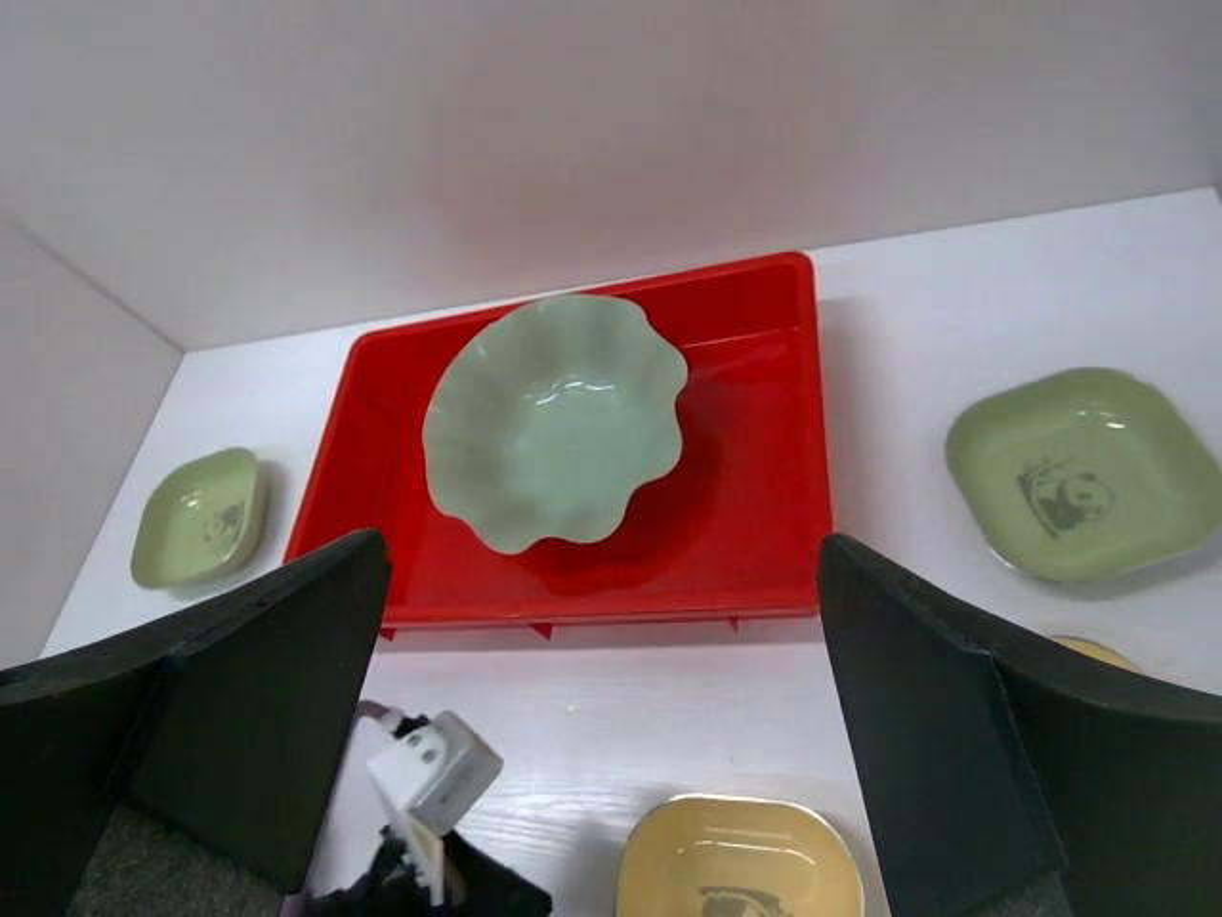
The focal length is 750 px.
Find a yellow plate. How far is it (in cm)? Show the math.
Pixel: (707, 854)
Opposite edges: (625, 856), (850, 856)
Size in the image = 850 - 625 = 225 px
True size ≈ 13.3 cm
Depth = focal length * true size / size in the image = 750 * 13.3 / 225 = 44.3 cm
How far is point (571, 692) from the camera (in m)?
0.551
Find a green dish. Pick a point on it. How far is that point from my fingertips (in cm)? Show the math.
Where the fingertips would meet: pixel (598, 549), depth ≈ 14.9 cm
Green dish: pixel (1083, 476), depth ≈ 50.5 cm
Ahead = object depth - fingertip depth = 50.5 - 14.9 = 35.6 cm
Right of the fingertips ≈ 31.6 cm
Down from the fingertips ≈ -0.3 cm
Distance = sqrt(ahead^2 + right^2 + down^2) = sqrt(35.6^2 + 31.6^2 + (-0.3)^2) = 47.6 cm
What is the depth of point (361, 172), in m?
0.664
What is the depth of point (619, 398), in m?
0.623
